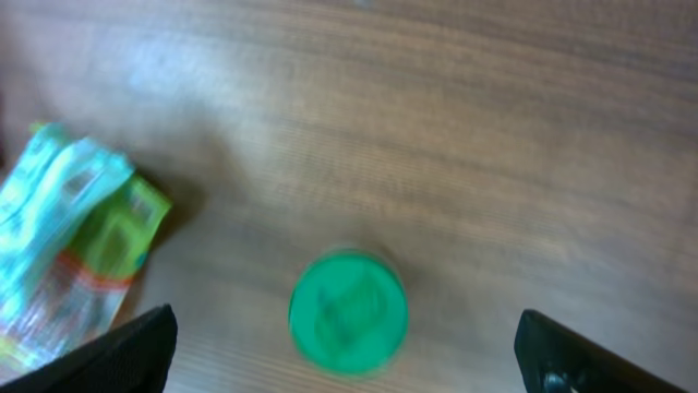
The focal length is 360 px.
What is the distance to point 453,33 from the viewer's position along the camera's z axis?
0.886 feet

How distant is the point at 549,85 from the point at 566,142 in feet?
0.15

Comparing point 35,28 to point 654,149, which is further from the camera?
point 35,28

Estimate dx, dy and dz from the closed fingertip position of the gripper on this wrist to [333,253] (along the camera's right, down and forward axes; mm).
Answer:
(-9, 10, 177)

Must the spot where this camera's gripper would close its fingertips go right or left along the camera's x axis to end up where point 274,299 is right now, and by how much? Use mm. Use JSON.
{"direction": "left", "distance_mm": 55}

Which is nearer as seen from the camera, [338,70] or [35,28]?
[338,70]

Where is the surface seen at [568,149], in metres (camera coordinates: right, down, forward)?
(0.166, -0.034, 0.261)

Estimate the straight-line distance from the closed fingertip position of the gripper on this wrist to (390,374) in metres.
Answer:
0.20

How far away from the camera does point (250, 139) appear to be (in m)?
0.28

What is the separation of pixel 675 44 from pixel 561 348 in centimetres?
30.4

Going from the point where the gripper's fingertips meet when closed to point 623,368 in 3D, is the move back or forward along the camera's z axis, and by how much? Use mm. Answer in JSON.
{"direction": "back", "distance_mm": 32}

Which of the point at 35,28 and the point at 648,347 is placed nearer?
the point at 648,347

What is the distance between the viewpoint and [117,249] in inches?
10.42

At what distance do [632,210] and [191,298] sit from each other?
340 millimetres

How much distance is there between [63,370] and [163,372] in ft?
0.10

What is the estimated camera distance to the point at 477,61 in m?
0.27

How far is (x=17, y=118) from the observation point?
0.29 meters

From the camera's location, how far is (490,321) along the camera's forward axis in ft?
0.86

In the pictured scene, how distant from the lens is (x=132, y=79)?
28.9 cm

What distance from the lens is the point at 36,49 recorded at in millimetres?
296

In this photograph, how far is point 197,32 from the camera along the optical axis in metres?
0.29

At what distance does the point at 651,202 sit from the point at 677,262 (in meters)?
0.05

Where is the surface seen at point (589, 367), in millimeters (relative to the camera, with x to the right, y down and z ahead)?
(46, 33, 67)

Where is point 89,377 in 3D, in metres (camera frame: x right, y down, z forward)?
(-0.047, 0.033, 0.064)

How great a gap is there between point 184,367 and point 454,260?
22.7 cm
